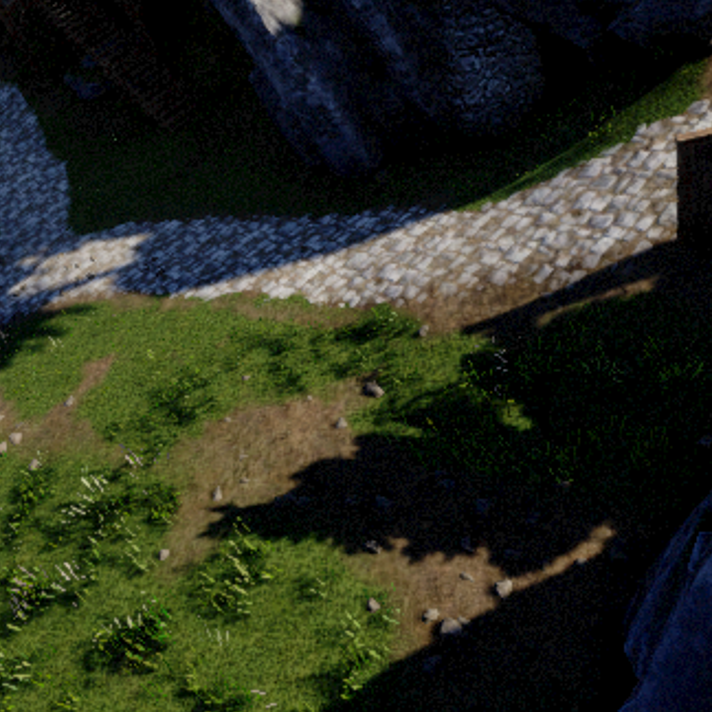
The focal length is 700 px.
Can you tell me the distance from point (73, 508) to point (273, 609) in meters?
4.27

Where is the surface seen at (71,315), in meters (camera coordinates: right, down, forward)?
(-7.76, -1.09, 18.07)

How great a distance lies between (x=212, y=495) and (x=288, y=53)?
10497 mm

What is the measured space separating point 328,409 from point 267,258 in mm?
5425

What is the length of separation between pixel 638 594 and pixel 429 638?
2.64m

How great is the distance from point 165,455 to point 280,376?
2.77m

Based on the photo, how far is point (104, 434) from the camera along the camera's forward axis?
14.6 m

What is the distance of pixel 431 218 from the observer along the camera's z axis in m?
16.1

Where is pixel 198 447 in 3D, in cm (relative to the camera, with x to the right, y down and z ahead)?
(-315, 178, 1367)

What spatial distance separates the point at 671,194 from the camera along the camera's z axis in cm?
1287

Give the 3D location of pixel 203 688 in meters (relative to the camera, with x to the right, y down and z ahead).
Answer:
(-2.26, 4.75, 10.26)

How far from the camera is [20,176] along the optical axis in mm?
23910

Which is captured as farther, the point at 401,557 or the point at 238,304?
the point at 238,304

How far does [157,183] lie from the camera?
71.0ft

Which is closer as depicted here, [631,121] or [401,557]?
[401,557]

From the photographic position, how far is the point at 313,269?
16.4 metres

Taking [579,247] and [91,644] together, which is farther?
[579,247]

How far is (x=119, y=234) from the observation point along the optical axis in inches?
800

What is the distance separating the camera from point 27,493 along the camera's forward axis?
14.1 m

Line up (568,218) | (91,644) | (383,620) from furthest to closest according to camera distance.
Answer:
(568,218)
(91,644)
(383,620)

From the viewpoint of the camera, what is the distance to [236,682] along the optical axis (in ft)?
33.1

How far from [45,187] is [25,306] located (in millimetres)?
6315

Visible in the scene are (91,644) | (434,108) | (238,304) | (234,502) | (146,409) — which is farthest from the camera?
(434,108)
